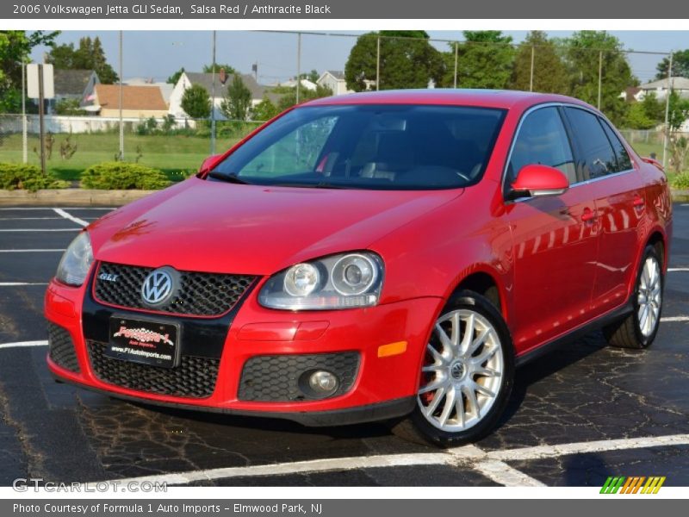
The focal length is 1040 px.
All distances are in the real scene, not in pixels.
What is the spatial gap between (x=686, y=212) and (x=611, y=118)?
3187 centimetres

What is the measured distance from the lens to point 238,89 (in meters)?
27.4

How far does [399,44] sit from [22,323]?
23.1 metres

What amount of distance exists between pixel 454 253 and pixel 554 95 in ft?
7.04

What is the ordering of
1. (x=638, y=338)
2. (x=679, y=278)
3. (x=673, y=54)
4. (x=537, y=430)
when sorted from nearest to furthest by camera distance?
(x=537, y=430)
(x=638, y=338)
(x=679, y=278)
(x=673, y=54)

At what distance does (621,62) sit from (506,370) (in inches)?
1205

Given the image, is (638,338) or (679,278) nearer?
(638,338)

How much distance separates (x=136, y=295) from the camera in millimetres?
4527

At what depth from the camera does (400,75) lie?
28797 mm

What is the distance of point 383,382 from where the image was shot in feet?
14.5

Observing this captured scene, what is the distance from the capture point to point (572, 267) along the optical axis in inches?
230

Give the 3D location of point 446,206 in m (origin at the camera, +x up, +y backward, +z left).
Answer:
(0.24, -4.89, -0.48)

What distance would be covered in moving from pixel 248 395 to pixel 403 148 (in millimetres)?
1850

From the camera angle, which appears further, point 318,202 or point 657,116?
point 657,116

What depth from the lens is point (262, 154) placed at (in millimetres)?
6000

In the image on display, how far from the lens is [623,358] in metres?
7.00

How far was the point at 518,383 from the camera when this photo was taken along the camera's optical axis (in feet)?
20.2

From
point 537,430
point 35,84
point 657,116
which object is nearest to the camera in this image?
point 537,430

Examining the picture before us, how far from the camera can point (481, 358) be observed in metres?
4.98

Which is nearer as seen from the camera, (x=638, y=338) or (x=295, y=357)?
(x=295, y=357)

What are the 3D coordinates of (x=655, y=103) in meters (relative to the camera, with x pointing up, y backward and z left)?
(8.73, -58.88, -17.58)

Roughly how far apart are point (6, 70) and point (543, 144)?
95.4 ft

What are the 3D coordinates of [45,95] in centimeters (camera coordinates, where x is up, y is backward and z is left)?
(336, -2145, 616)
